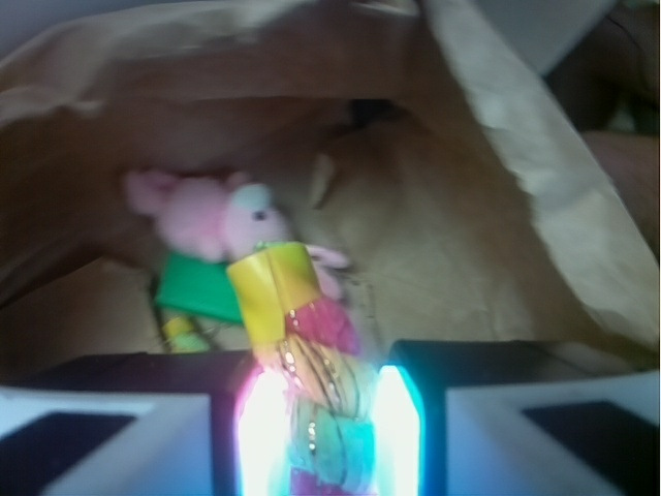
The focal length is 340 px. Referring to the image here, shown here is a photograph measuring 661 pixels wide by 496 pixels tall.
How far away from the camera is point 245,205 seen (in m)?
0.184

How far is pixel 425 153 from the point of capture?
0.204 meters

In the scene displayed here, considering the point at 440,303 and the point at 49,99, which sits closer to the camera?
the point at 49,99

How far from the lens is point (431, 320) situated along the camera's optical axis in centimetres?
19.9

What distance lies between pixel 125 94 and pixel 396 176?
15.7 cm

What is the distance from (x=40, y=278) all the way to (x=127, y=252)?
0.053 m

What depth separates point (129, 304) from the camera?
0.191 m

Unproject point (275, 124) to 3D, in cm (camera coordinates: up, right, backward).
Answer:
(7.9, -2.4, -21.1)

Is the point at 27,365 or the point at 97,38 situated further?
the point at 27,365

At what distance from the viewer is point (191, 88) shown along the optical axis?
0.133 metres

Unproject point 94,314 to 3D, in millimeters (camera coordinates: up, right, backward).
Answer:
(-36, -125, -188)

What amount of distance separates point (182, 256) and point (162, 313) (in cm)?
3.8

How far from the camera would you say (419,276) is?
20.6 centimetres

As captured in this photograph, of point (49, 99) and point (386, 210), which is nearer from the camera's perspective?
point (49, 99)

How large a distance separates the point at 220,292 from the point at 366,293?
0.276 feet

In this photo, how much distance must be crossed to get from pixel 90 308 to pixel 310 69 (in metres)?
0.174

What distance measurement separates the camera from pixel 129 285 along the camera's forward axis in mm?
194

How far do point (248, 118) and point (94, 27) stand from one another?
0.103 meters

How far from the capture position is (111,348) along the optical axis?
0.602ft

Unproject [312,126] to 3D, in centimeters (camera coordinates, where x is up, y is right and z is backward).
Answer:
(8.1, -0.1, -21.9)

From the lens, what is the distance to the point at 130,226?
204 millimetres
